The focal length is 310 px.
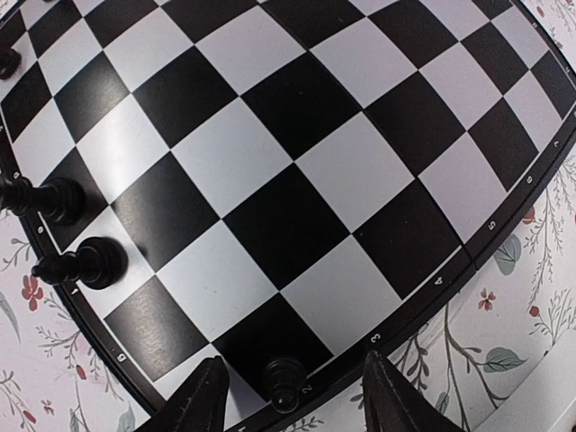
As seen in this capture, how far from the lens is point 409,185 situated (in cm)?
10.5

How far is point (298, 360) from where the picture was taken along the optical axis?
0.330 ft

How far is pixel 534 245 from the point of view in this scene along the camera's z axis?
0.122 metres

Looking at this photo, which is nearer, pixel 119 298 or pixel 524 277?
pixel 119 298

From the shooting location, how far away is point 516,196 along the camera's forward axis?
0.106 m

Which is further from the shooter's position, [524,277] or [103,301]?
[524,277]

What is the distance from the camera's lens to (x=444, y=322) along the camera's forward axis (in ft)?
0.390

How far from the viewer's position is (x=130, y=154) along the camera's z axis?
4.04 inches

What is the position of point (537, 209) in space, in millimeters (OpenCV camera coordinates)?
(129, -2, 123)

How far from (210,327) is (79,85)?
0.374 ft

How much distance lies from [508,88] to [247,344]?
155mm

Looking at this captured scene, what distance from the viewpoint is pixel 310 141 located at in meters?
0.105

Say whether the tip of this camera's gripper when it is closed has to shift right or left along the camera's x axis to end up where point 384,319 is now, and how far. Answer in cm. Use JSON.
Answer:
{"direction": "right", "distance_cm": 3.3}

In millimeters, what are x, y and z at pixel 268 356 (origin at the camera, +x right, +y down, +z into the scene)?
(-7, 51, 101)

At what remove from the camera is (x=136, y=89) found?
0.104 meters

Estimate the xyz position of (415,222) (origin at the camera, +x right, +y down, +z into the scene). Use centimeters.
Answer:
(4.5, 0.3, 10.4)

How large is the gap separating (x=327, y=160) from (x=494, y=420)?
0.163 metres

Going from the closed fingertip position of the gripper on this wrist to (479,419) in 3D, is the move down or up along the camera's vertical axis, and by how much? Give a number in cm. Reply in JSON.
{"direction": "down", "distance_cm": 5.7}

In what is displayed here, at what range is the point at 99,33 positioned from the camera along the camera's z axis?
0.346 feet

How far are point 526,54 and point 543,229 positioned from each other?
0.091 metres

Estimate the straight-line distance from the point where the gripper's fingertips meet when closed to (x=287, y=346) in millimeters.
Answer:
10

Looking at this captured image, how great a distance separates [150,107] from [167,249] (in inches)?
2.12

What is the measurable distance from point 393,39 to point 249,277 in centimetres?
11.0

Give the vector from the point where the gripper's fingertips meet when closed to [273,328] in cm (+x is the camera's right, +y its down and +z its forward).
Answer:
(-0.7, -1.3, 0.8)
